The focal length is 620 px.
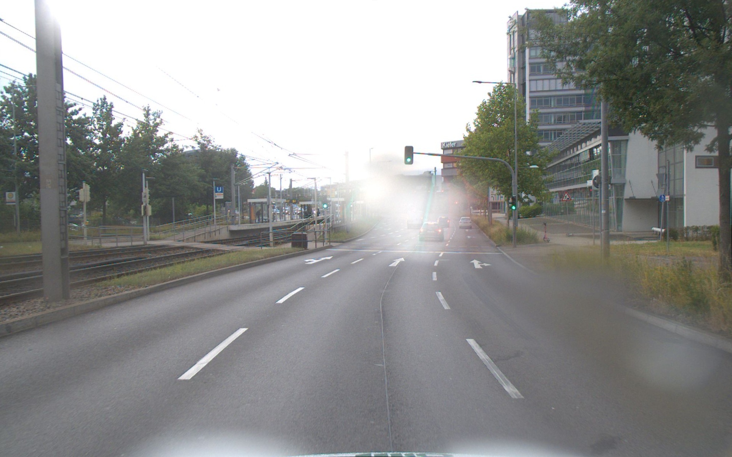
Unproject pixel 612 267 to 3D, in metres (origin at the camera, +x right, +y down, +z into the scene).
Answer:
(5.24, 0.88, 13.45)

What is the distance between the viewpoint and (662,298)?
35.8ft

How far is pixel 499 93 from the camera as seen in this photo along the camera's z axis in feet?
157

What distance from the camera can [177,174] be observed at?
73.0 meters

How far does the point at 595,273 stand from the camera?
14.2 m

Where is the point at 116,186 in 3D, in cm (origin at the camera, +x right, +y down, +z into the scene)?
(-2538, -365, 6110)

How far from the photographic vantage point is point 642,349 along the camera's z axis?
796cm

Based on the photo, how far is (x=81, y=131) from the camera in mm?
51485

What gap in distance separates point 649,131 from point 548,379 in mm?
6151

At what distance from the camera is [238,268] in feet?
64.9

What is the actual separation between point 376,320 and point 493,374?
3.77 metres

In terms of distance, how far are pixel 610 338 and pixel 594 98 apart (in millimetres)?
6259

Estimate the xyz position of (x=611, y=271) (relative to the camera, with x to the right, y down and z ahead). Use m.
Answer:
(5.32, 0.99, 13.68)

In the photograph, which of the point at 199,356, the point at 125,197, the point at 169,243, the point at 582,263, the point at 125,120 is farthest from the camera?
the point at 125,197

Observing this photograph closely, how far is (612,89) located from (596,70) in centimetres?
71

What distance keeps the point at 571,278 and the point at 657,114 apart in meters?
6.74

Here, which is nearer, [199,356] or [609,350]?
[199,356]

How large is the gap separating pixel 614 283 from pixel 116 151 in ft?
204

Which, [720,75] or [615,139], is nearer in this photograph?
[720,75]

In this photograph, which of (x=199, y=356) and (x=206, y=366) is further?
(x=199, y=356)

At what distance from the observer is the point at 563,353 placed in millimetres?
7560

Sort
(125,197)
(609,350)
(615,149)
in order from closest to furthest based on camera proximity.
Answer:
(609,350), (615,149), (125,197)

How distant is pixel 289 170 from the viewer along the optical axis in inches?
2222
